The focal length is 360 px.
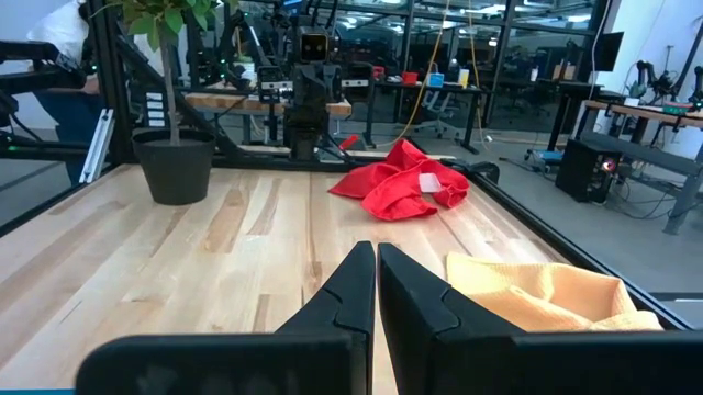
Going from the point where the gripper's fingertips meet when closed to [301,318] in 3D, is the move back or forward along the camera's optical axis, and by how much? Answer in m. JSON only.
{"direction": "back", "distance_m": 0.046}

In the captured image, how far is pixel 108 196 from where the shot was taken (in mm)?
562

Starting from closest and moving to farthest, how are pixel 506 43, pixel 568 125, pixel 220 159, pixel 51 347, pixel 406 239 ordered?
1. pixel 51 347
2. pixel 406 239
3. pixel 220 159
4. pixel 568 125
5. pixel 506 43

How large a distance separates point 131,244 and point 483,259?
447 millimetres

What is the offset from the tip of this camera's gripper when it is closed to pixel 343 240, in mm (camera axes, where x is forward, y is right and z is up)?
(379, -17, -42)

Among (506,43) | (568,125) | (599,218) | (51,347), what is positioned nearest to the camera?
(51,347)

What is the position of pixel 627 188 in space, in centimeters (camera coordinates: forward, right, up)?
(365.7, 288.3, 8.0)

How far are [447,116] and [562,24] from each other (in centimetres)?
178.2

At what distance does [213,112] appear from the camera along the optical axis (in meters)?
1.75

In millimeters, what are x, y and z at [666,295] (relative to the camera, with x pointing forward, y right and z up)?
(1922, 1723, -541)

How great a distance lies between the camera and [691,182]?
2.61m

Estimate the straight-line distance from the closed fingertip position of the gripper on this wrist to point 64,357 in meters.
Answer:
0.31

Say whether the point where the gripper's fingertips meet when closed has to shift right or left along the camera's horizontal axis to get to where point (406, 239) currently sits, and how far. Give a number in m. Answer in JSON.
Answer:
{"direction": "right", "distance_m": 0.072}

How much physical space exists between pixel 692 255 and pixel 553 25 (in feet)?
10.74

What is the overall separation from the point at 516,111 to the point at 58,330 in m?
5.32

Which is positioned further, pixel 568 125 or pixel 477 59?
pixel 477 59

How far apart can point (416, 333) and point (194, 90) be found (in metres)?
2.06

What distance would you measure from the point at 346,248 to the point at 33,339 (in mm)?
316

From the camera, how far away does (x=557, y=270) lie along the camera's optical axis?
1.285 ft

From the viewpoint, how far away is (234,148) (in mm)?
745

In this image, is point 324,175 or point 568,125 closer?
point 324,175

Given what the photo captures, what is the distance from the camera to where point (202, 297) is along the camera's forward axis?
1.171 feet

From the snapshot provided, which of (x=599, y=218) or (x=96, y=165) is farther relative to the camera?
(x=599, y=218)

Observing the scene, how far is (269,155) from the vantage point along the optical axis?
2.566 ft

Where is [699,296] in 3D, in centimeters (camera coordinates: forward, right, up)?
(194.4, 191.9, -55.2)

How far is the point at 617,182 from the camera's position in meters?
3.52

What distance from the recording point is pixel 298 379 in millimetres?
37
